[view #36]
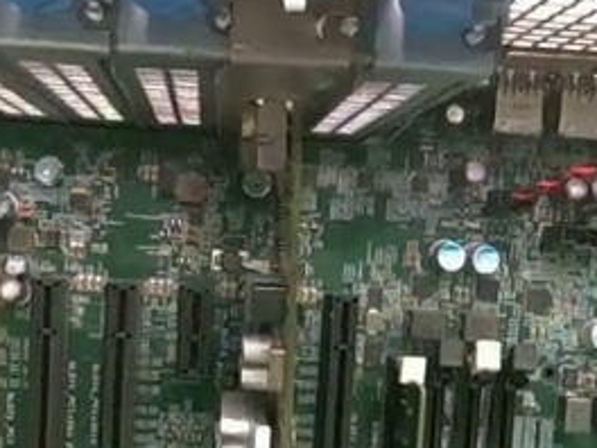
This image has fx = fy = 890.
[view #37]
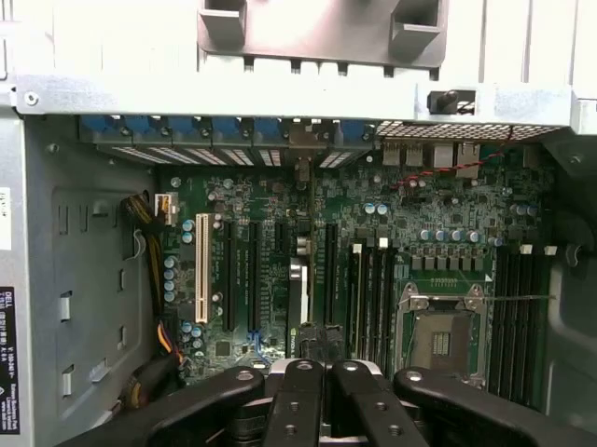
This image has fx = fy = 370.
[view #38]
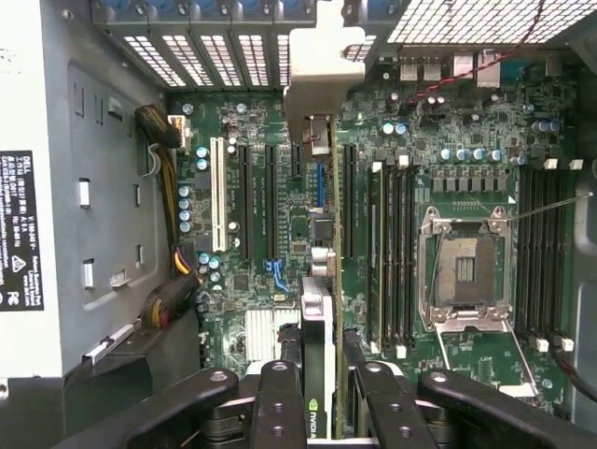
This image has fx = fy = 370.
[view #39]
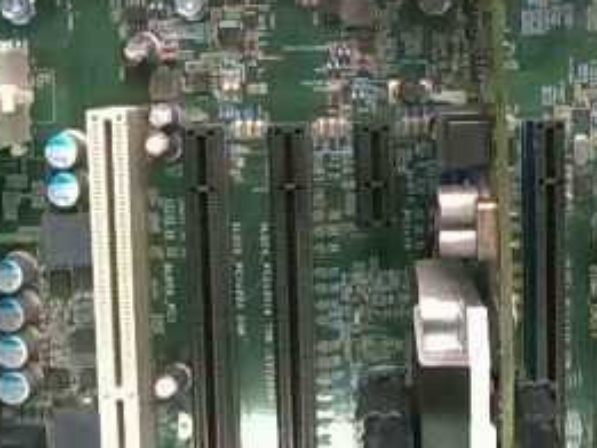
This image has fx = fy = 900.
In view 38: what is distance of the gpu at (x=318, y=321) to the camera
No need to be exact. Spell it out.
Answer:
Thirteen centimetres
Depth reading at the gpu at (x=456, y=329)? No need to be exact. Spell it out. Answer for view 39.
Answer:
Fourteen centimetres
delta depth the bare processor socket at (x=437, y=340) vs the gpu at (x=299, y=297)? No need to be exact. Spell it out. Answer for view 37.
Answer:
Seven centimetres
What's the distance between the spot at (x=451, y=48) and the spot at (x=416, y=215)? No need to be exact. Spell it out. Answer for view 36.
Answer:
Eleven centimetres
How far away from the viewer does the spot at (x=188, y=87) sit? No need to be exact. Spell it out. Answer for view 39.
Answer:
Twenty-two centimetres
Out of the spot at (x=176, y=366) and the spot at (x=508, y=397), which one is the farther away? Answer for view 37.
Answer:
The spot at (x=508, y=397)
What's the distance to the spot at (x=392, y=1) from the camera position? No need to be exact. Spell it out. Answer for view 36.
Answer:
Fifteen centimetres
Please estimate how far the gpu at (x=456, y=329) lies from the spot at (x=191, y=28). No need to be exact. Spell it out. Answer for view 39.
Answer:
Eleven centimetres
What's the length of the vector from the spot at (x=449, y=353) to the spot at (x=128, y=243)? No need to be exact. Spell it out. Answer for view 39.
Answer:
Ten centimetres
